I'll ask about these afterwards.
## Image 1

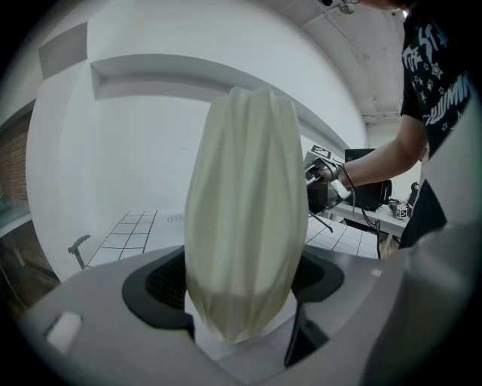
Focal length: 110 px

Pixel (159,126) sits 460 mm from the camera.
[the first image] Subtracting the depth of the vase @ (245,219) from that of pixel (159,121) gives 382 mm.
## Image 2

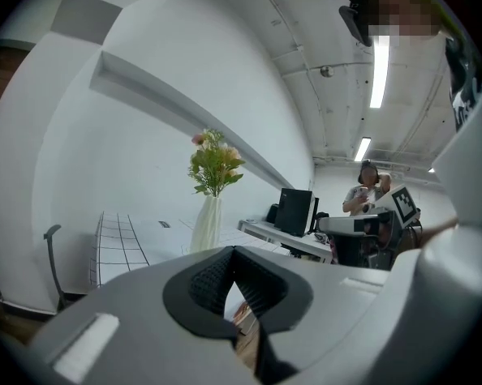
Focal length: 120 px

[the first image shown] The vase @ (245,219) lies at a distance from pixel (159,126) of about 657 mm.
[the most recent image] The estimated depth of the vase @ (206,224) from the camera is 280 mm.
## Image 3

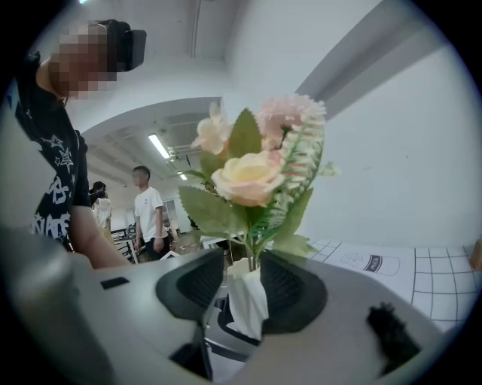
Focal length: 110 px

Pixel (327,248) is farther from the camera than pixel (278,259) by 307 mm.
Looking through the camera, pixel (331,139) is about 460 mm away.
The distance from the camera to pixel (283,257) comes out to 85 mm.
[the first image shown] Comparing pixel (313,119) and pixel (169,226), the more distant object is pixel (313,119).
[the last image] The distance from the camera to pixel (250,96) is 781 mm.
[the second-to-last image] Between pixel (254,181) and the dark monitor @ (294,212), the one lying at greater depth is pixel (254,181).
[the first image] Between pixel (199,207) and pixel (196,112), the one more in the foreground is pixel (199,207).
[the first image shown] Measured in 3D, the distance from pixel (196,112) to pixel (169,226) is 580 mm.
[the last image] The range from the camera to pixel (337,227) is 511 mm.
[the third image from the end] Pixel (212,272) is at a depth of 74 mm.
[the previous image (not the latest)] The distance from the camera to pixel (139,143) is 545 mm.
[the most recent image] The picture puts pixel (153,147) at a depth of 2485 mm.
